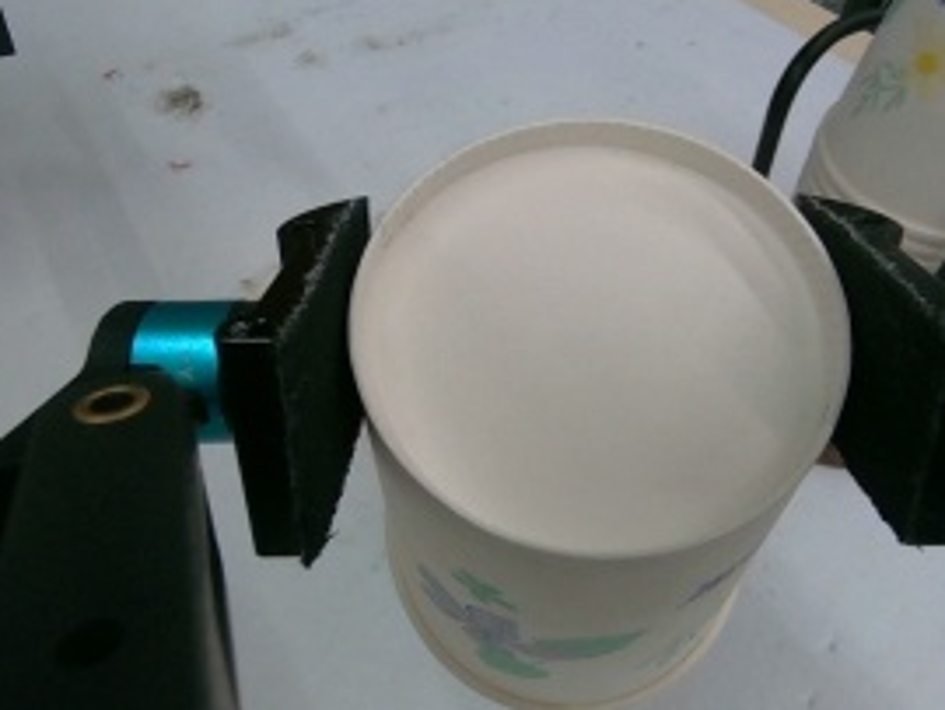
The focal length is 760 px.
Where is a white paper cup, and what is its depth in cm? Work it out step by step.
Pixel: (600, 358)
Edge pixels: (377, 453), (845, 367)
Span in pixels = sqrt((845 - 377)^2 + (453 - 367)^2) = 476 px
Actual span: about 5.4 cm
Depth = focal length * actual span / span in pixels = 760 * 5.4 / 476 = 8.6 cm
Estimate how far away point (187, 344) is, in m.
0.081
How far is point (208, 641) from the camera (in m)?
0.048
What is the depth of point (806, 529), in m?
0.266
